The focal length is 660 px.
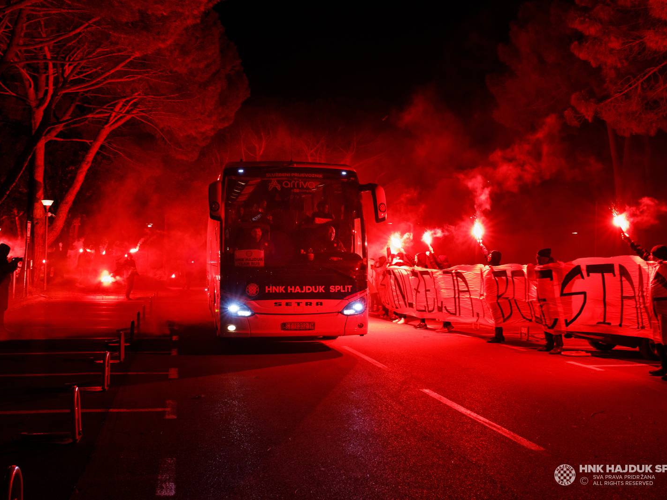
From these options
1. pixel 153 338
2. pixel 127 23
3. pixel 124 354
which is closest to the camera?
pixel 124 354

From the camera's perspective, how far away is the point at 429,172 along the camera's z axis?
39003 millimetres

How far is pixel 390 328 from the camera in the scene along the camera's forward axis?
1680cm

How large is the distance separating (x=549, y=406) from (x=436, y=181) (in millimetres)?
32038

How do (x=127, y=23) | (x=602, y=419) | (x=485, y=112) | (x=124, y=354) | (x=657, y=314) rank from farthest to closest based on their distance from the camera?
(x=485, y=112) → (x=127, y=23) → (x=124, y=354) → (x=657, y=314) → (x=602, y=419)

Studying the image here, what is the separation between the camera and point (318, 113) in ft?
135

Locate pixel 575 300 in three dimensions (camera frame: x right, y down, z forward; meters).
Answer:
(4.33, 0.91, 11.76)

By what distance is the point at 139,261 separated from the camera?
3081 inches

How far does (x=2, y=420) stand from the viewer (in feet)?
21.3

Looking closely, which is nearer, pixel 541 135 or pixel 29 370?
pixel 29 370

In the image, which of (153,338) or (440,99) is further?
(440,99)

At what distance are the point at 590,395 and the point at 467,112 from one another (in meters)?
28.6

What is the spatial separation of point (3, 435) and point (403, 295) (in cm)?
1341

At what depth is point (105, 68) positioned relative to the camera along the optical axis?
22.6 metres

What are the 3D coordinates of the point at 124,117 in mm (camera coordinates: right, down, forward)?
(-8653, -5500, 26999)

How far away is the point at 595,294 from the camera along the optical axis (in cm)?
1142

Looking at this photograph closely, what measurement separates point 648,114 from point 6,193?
64.8ft

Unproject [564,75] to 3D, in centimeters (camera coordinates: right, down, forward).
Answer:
(875, -661, 2490)

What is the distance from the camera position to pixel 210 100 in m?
25.8

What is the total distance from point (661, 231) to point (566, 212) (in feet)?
21.0

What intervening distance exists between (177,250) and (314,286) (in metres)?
60.8

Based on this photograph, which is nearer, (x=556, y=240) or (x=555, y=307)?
(x=555, y=307)

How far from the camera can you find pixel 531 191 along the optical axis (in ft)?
107
